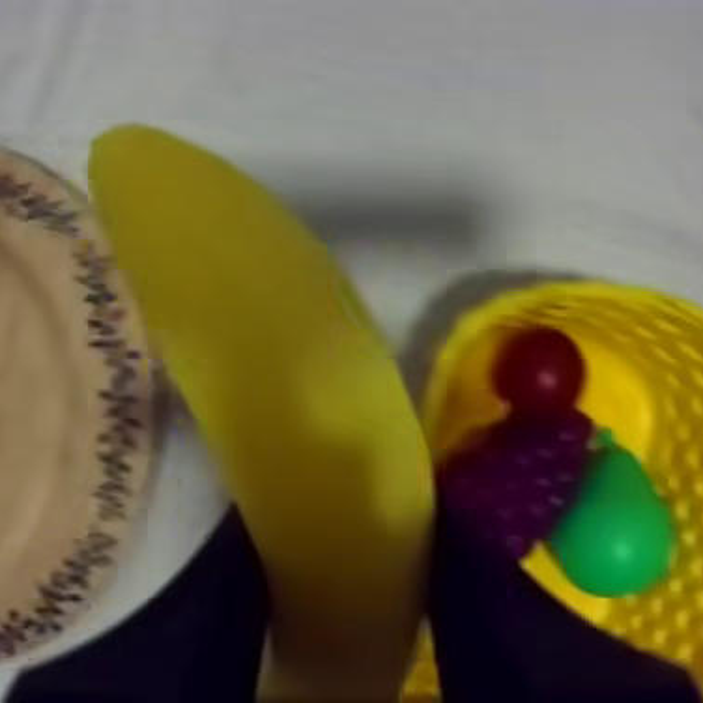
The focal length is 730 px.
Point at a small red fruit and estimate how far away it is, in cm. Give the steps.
Location: (541, 369)
Opposite edges: (492, 370), (584, 370)
Size in the image = 584 - 492 = 92 px
Real size ≈ 4.6 cm
Distance from the camera = focal length · real size / size in the image = 730 · 4.6 / 92 = 36.5 cm
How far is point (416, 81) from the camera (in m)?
0.394
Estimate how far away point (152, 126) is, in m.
0.386
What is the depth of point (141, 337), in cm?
36.1
